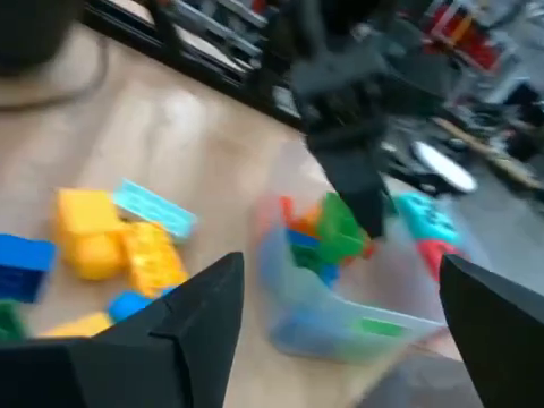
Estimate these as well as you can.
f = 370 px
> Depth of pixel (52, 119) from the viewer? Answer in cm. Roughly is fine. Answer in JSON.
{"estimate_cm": 34}
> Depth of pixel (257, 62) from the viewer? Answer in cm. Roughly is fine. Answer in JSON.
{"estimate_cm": 56}
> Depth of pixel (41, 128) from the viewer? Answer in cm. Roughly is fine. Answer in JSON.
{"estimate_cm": 32}
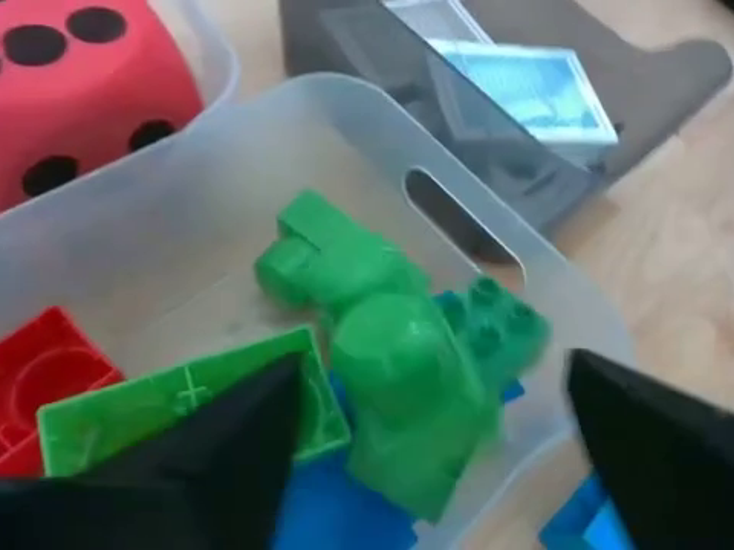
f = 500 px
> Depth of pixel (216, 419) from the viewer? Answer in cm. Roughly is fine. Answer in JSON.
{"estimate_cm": 7}
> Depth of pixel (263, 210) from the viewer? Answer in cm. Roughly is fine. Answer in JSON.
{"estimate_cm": 20}
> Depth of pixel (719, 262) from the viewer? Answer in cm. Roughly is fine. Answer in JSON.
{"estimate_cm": 27}
